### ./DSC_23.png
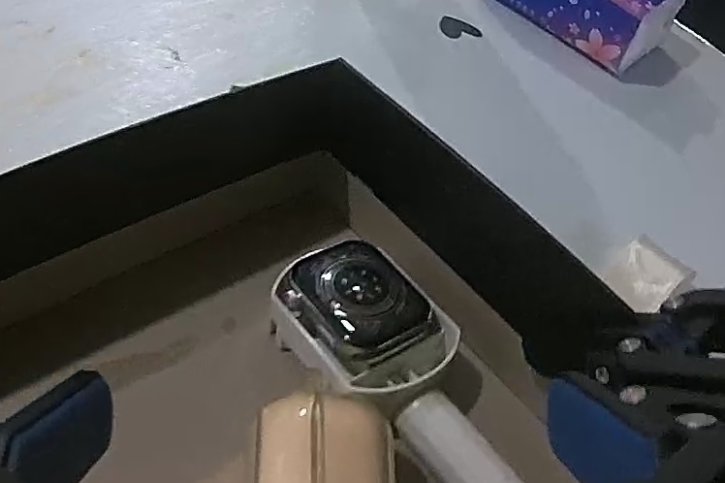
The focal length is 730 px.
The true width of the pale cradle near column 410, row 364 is 6.1 centimetres.
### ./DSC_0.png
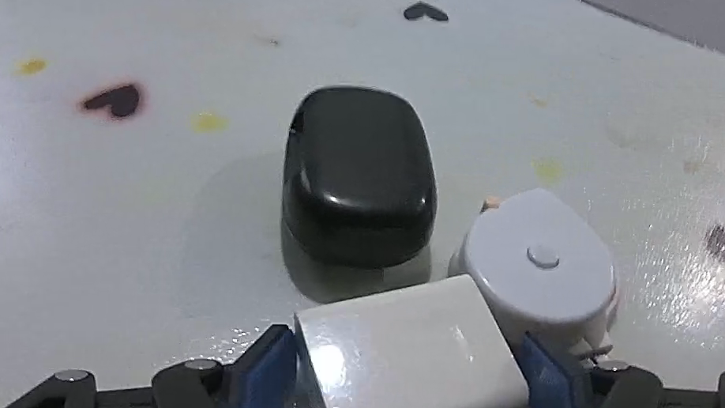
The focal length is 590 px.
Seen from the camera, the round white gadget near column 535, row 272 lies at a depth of 17.9 centimetres.
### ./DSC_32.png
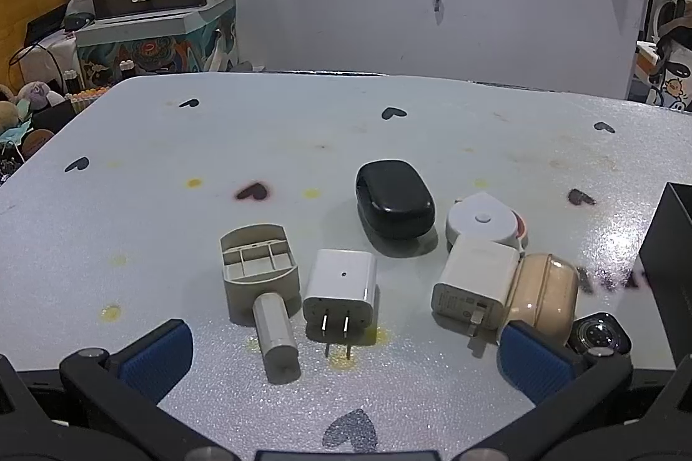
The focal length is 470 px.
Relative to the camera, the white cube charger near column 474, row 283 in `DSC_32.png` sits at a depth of 26.8 centimetres.
